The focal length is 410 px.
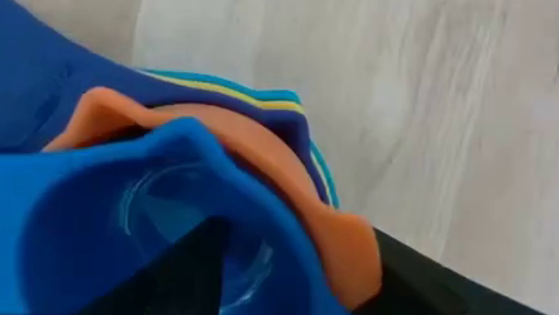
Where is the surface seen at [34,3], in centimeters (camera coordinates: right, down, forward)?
(-8.8, -5.6, 14.0)

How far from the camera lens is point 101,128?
89 millimetres

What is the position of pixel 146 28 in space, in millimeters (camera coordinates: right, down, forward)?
(-49, -47, 148)

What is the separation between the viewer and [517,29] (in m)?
0.174

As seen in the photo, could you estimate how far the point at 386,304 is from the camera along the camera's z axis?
79 mm

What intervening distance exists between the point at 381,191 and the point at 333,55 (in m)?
0.057

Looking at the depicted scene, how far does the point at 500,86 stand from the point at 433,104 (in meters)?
0.029

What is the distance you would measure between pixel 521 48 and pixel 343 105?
0.250ft

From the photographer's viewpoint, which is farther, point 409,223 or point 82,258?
point 409,223

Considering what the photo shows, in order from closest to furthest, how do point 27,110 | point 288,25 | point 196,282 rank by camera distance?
point 196,282 < point 27,110 < point 288,25

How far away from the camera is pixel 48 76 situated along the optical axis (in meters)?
0.120

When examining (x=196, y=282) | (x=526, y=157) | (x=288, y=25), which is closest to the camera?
(x=196, y=282)

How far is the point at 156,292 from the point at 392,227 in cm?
12.7

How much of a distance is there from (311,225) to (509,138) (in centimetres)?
13.0

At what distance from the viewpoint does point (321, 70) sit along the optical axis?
0.529 feet

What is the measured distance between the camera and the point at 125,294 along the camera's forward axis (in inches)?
2.46

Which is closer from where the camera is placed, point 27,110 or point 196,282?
point 196,282

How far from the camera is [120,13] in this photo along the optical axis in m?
0.146

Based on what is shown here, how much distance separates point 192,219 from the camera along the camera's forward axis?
4.27 inches

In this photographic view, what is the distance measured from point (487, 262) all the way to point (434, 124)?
2.49 inches

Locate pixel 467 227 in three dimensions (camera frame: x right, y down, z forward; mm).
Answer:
(77, 29, 178)

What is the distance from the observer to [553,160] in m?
0.182
